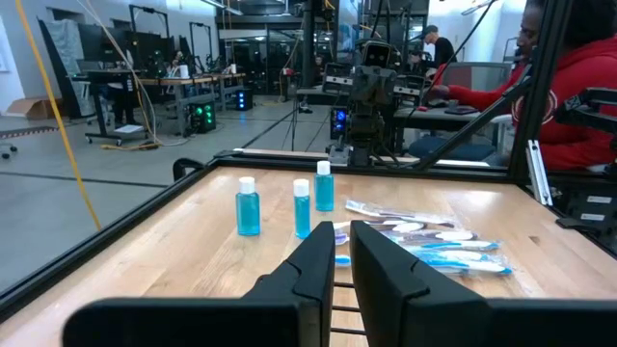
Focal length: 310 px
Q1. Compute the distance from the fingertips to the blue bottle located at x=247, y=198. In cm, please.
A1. 36.9 centimetres

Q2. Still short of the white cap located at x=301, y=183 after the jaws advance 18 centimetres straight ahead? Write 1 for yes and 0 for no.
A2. 1

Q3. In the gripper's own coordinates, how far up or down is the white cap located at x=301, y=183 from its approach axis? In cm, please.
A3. Down: 10.9 centimetres

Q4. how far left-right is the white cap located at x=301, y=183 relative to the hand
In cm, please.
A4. Left: 2.5 centimetres

